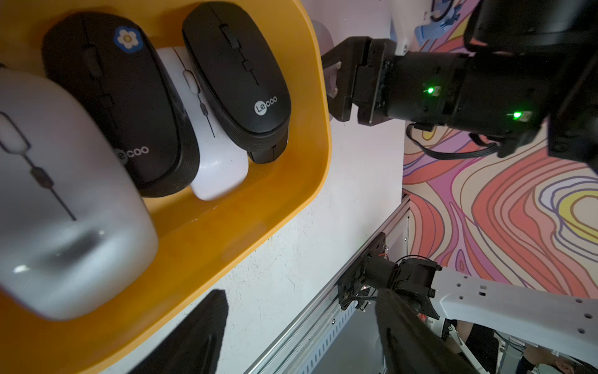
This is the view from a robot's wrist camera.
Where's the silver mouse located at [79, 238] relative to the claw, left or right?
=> left
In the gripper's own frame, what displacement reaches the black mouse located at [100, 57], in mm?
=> Go 103mm to the left, 94mm up and 62mm forward.
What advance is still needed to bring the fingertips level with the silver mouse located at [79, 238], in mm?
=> That'd be 11mm.
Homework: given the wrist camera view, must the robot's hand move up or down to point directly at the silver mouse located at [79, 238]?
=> Up, in the camera frame.
